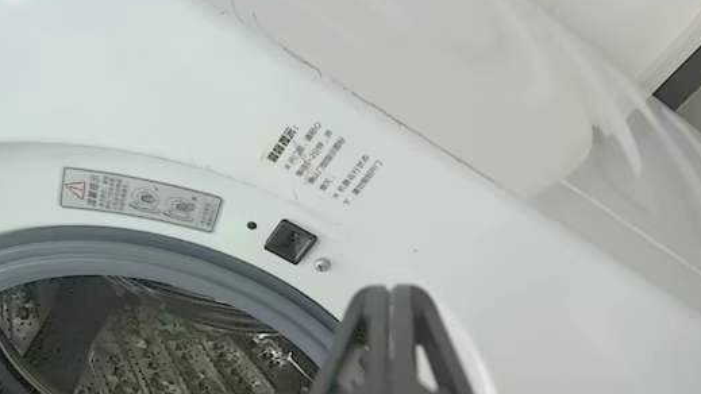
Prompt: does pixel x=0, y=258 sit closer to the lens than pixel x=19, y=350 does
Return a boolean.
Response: True

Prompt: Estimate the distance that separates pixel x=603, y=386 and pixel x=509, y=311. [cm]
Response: 9.0 cm

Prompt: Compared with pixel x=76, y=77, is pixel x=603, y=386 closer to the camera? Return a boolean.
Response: False

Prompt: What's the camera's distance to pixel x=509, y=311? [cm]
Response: 36.1 cm

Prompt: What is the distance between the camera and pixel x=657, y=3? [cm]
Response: 87.0 cm

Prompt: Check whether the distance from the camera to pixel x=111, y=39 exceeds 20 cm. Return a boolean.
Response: True

